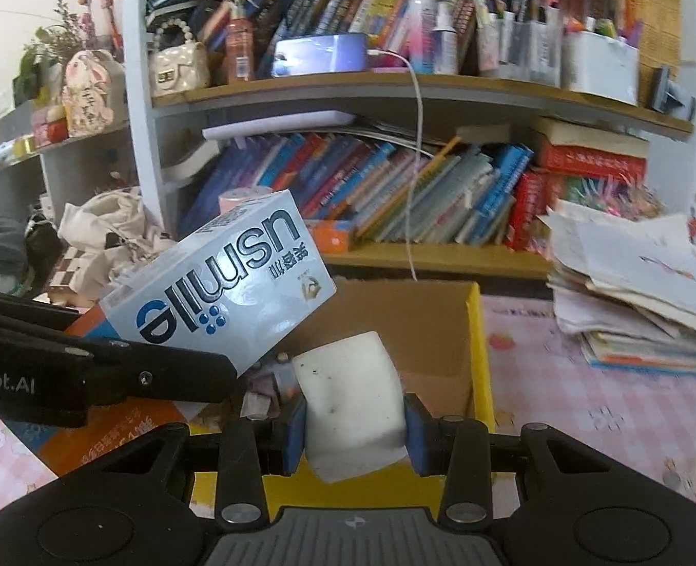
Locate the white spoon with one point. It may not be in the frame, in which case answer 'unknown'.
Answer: unknown
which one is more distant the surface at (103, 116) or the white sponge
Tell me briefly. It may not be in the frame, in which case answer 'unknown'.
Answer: The more distant is the surface at (103, 116).
